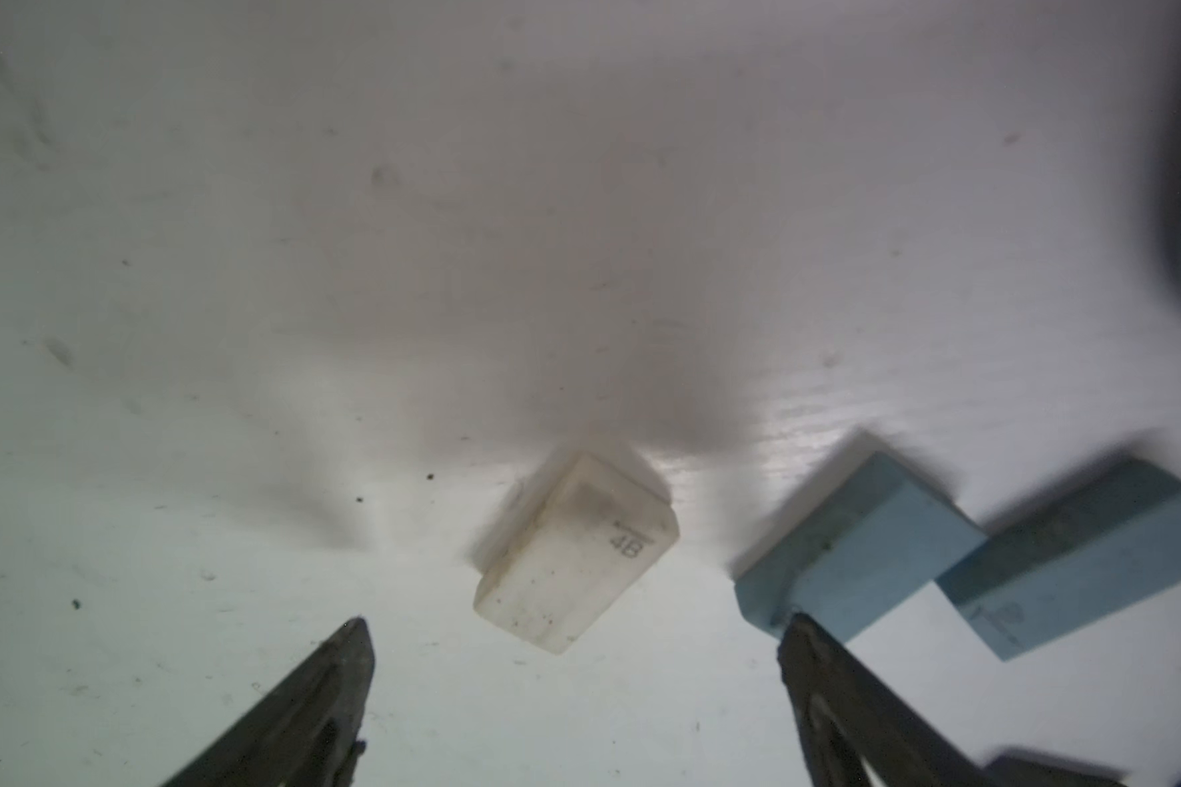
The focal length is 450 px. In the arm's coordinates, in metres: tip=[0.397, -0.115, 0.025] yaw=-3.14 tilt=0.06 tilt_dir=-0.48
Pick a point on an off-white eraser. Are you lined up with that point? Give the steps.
Off-white eraser: pixel (599, 532)
Where the gripper would land: (583, 612)
Offset right in the picture ≈ 0.004 m
Offset up in the picture ≈ 0.023 m
Picture right, in the arm's axes = (cos(yaw), sin(yaw)) = (cos(-3.14), sin(-3.14)) = (-1.000, -0.002)
Picture up, in the arm's axes = (-sin(yaw), cos(yaw)) = (0.002, -1.000)
Move = offset right * picture right + offset up * picture up = 0.004 * (-1.000, -0.002) + 0.023 * (0.002, -1.000) = (-0.004, -0.023) m
New position = tip + move = (0.397, -0.115) + (-0.004, -0.023) = (0.393, -0.138) m
Length of the move = sqrt((-0.004)^2 + (-0.023)^2) = 0.023 m
Lined up (within 0.02 m)? 0.023 >= 0.02, so no
